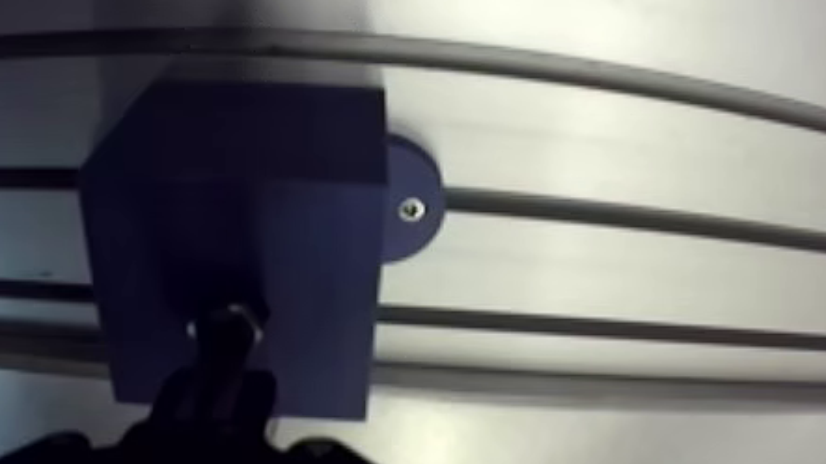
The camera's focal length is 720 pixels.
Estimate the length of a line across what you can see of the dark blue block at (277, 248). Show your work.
Real size ≈ 7.2 cm
Edges: (88, 239), (381, 254)
Size in the image = √((381 - 88)² + (254 - 239)²) = 293 px
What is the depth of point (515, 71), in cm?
21.5
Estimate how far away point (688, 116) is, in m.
0.21
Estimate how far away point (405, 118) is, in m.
0.22
